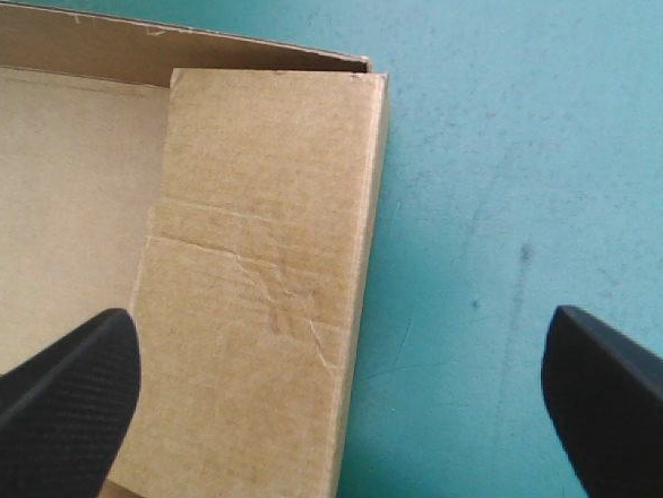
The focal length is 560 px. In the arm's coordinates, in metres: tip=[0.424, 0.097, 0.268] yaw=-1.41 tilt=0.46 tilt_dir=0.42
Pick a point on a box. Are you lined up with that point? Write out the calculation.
Box: at (182, 175)
Spot straight below the gripper: (362, 307)
Gap right in the picture ≈ -0.078 m
Gap up in the picture ≈ 0.050 m
Picture right, in the arm's axes = (cos(yaw), sin(yaw)) = (cos(-1.41), sin(-1.41)) = (0.160, -0.987)
Picture up, in the arm's axes = (-sin(yaw), cos(yaw)) = (0.987, 0.160)
Move = gap right × picture right + gap up × picture up = -0.078 × (0.160, -0.987) + 0.050 × (0.987, 0.160) = (0.037, 0.085) m
Goal = tip + move = (0.424, 0.097) + (0.037, 0.085) = (0.461, 0.182) m
Distance to move = √(0.037² + 0.085²) = 0.093 m
Lined up (within 0.02 m)? 0.093 ≥ 0.02, so no
